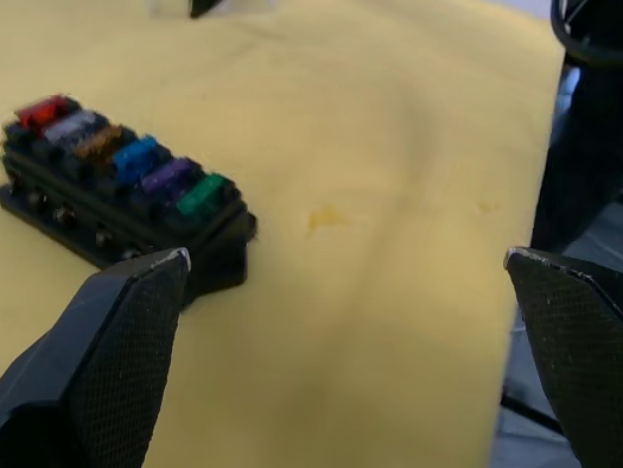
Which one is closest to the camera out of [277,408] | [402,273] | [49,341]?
[49,341]

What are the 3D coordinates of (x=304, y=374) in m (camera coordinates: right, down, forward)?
(-0.003, 0.047, 0.157)

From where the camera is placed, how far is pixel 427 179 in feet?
0.801

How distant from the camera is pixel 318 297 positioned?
183mm

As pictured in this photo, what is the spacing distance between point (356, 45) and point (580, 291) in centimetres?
30.4

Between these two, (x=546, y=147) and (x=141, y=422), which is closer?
(x=141, y=422)

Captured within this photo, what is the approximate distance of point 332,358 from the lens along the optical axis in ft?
0.538

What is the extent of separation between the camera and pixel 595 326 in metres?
0.075

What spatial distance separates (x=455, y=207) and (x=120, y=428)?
0.197m

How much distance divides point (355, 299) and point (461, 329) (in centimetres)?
4.2

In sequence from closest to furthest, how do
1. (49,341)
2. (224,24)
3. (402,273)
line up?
(49,341), (402,273), (224,24)

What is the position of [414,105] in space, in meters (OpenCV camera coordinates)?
(0.065, -0.082, 0.294)

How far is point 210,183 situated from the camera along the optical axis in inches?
6.46

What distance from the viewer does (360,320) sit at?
178 mm

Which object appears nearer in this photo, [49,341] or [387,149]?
[49,341]

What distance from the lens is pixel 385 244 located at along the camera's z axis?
0.208 m

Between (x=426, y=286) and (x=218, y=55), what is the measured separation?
0.209m

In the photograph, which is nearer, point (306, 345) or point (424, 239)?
point (306, 345)

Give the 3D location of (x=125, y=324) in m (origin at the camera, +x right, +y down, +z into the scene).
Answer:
(-0.028, 0.013, 0.069)

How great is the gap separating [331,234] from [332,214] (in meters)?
0.013

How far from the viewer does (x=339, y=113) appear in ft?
0.903

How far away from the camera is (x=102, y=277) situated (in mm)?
76

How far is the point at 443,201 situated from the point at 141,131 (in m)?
0.158
